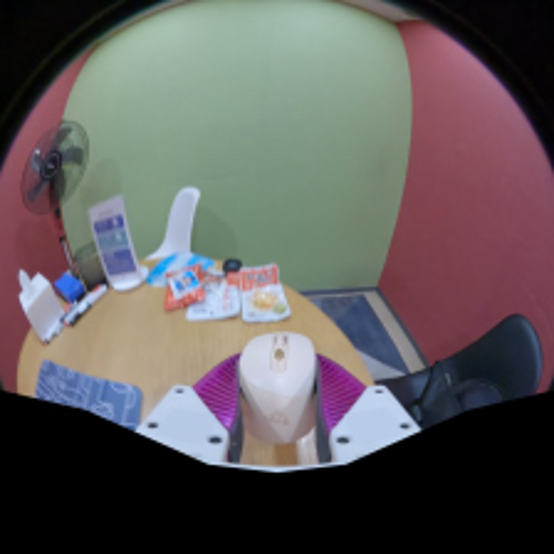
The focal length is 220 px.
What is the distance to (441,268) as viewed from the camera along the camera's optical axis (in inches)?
38.04

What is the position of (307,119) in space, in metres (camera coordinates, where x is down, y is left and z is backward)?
(-0.819, -0.160, -0.908)

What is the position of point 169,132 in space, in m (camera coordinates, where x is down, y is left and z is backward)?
(-0.746, 0.560, -0.825)

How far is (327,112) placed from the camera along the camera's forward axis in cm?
88.8

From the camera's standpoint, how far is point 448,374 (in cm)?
31.5

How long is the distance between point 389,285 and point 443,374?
1272 millimetres

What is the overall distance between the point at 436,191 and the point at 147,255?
1.807 metres

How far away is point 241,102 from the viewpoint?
808 millimetres

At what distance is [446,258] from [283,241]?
98.9 cm

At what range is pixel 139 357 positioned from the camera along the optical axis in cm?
27.7

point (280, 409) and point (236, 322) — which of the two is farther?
point (236, 322)

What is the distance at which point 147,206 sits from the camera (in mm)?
1032

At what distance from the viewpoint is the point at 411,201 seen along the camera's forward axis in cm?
115.0

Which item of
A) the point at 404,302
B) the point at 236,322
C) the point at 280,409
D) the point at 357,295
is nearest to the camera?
the point at 280,409

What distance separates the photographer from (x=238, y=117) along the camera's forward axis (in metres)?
0.857

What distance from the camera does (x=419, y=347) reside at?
3.731 ft

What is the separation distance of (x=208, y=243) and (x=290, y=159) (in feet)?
2.209

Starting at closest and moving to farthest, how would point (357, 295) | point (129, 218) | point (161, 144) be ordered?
point (161, 144) < point (129, 218) < point (357, 295)

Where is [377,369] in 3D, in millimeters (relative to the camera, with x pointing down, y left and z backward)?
(542, -578, -1076)

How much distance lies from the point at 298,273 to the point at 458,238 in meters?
1.055

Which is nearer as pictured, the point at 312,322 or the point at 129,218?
the point at 312,322

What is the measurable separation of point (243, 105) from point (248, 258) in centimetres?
91.2

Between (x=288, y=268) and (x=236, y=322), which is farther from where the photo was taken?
(x=288, y=268)
